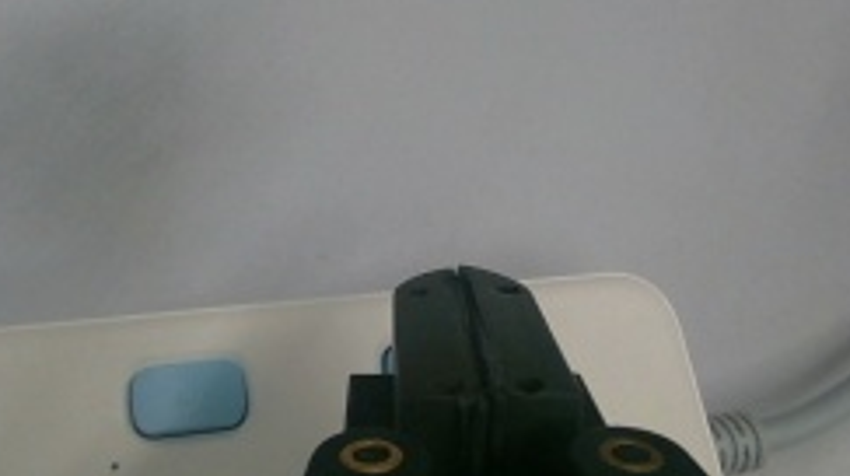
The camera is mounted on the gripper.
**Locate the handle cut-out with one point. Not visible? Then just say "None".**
None

**I'm curious how wide the blue switch near (190, 397) is. I need it in inches. Not visible? Then just say "None".**
0.5 inches.

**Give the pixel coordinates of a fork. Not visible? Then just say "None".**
None

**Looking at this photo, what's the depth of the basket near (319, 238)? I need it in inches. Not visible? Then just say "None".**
None

